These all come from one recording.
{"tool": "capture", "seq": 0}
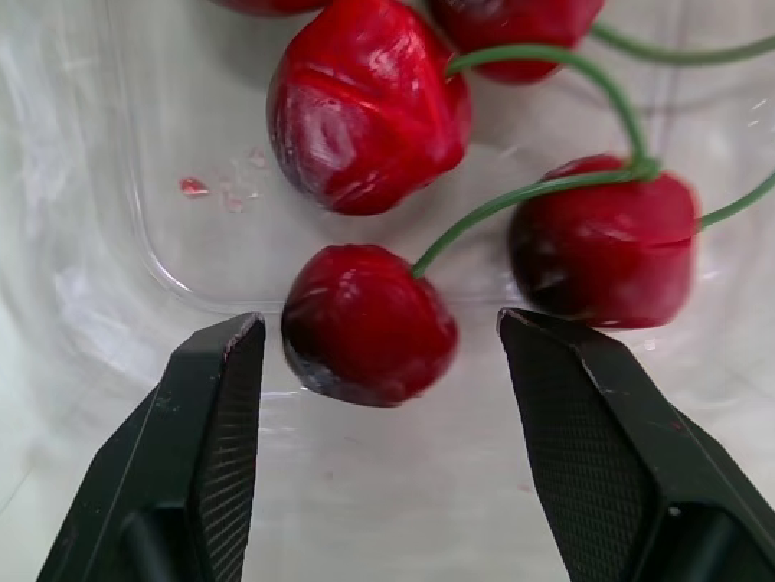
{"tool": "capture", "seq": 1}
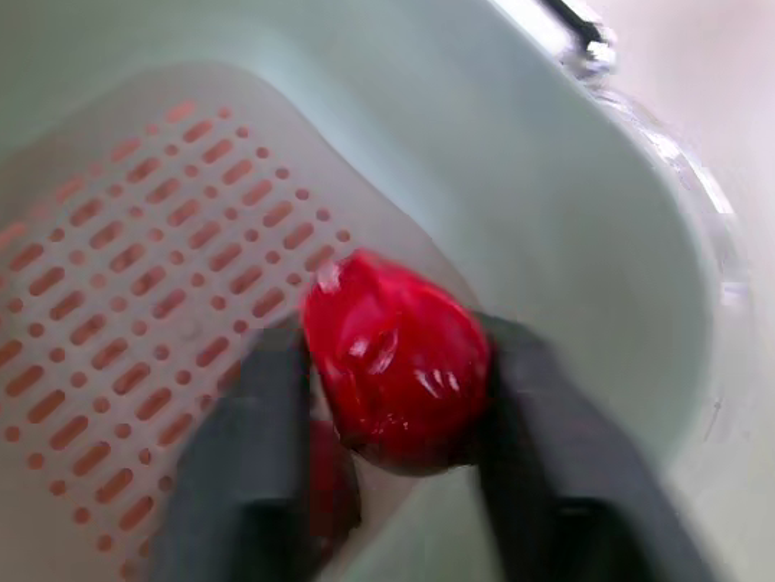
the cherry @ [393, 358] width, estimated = 0.028 m
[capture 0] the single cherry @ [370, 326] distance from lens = 0.092 m
